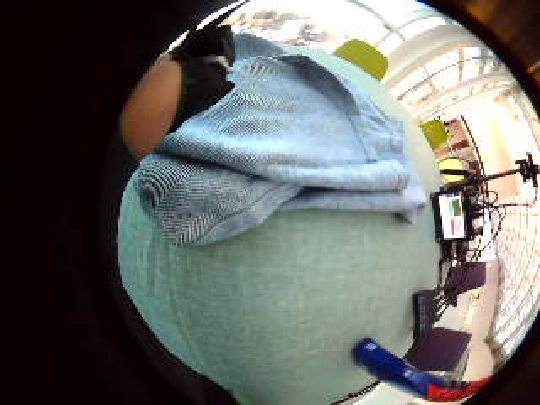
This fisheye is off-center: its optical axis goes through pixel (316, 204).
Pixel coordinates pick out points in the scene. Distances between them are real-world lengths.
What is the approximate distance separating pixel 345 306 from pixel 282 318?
0.068 meters

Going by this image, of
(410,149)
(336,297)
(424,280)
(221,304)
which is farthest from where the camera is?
(410,149)

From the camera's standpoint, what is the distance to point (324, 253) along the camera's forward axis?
12.7 cm

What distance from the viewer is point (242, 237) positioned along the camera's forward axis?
0.339 feet

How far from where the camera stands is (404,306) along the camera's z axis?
151 mm

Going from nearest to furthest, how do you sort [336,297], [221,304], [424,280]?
[221,304] → [336,297] → [424,280]

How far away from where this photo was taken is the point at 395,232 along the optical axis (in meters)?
0.172

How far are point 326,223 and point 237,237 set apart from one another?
0.273ft

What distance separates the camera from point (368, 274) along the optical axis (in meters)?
0.141

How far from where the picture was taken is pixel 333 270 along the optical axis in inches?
4.96

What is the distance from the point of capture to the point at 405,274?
0.165m

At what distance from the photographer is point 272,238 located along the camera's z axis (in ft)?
0.369

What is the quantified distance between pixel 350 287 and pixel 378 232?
0.248 ft

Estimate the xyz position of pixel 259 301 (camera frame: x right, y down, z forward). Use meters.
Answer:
(-0.051, 0.086, 0.095)

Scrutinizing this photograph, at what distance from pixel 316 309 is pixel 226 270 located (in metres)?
0.092

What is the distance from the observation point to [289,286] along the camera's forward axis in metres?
0.108

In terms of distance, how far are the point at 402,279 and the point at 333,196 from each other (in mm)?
170

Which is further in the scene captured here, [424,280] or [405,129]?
[405,129]

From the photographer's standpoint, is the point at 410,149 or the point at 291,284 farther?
the point at 410,149

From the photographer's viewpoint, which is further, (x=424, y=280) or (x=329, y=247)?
(x=424, y=280)

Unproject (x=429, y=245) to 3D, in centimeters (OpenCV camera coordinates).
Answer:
(23.8, 8.7, 21.8)

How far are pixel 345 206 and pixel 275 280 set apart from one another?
0.090 metres

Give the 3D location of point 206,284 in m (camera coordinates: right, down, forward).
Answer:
(-0.096, 0.070, 0.081)
